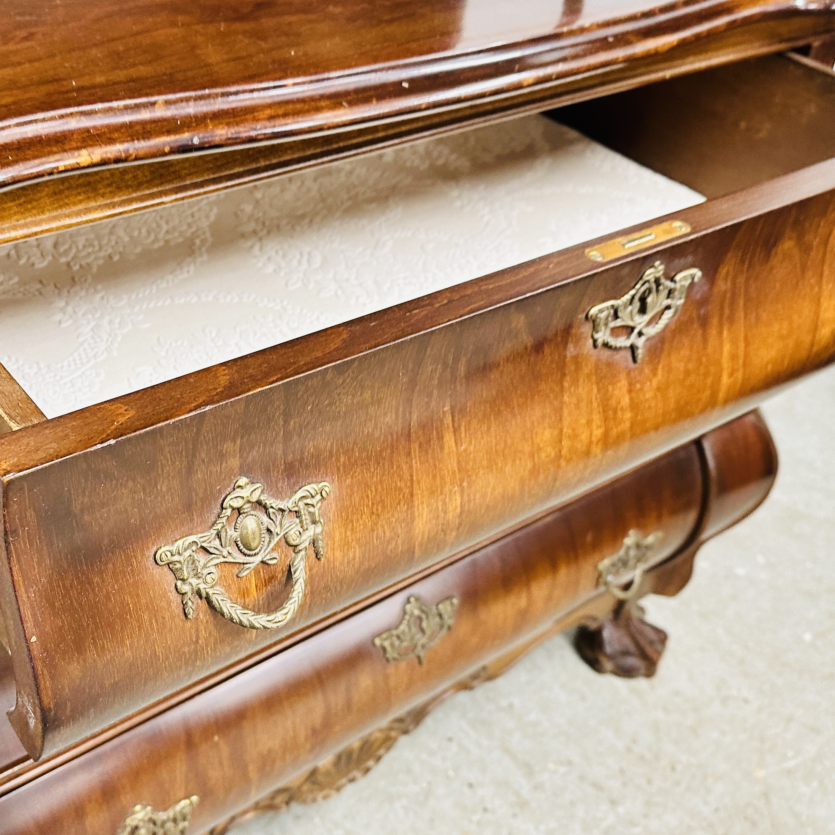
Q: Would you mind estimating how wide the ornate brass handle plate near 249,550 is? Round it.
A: Roughly 10 centimeters
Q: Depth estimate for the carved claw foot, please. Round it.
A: Roughly 155 centimeters
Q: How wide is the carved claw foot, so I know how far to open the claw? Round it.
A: Roughly 10 centimeters
